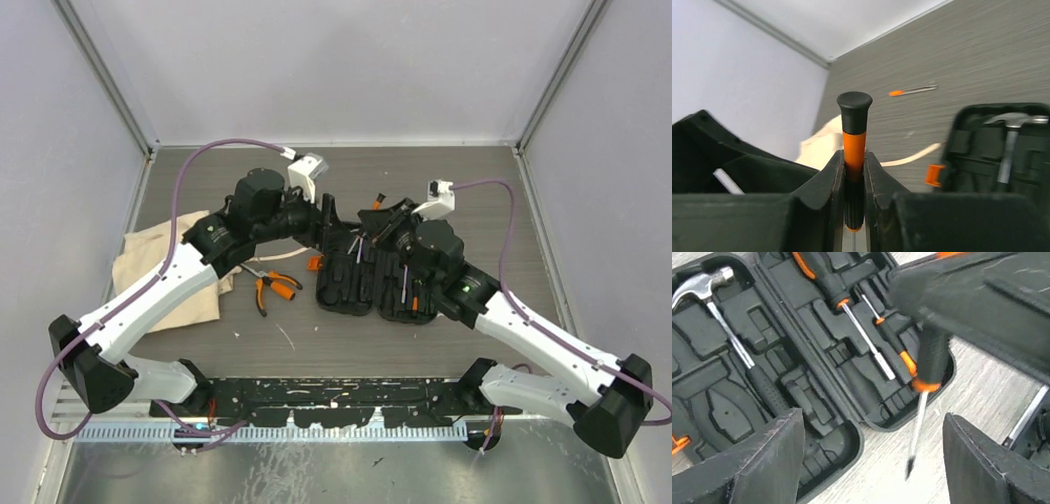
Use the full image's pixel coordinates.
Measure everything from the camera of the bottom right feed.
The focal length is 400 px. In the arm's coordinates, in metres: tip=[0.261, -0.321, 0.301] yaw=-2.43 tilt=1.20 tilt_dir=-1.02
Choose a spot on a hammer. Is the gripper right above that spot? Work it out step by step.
Hammer: at (701, 286)
Where the gripper would land: (765, 462)
Offset right in the image: about -0.081 m
Offset up in the image: about 0.162 m
Image right, in the arm's axes = (cos(yaw), sin(yaw)) = (cos(-2.43), sin(-2.43)) = (-0.757, -0.653)
Image up, in the arm's axes = (-sin(yaw), cos(yaw)) = (0.653, -0.757)
Move = offset right * image right + offset up * image up = -0.081 * (-0.757, -0.653) + 0.162 * (0.653, -0.757) = (0.167, -0.070) m
Goal = tip + move = (0.261, -0.321) + (0.167, -0.070) = (0.428, -0.391) m
Distance to move = sqrt(0.167^2 + (-0.070)^2) = 0.181 m
Lined up (within 0.02 m)? 0.181 >= 0.02, so no
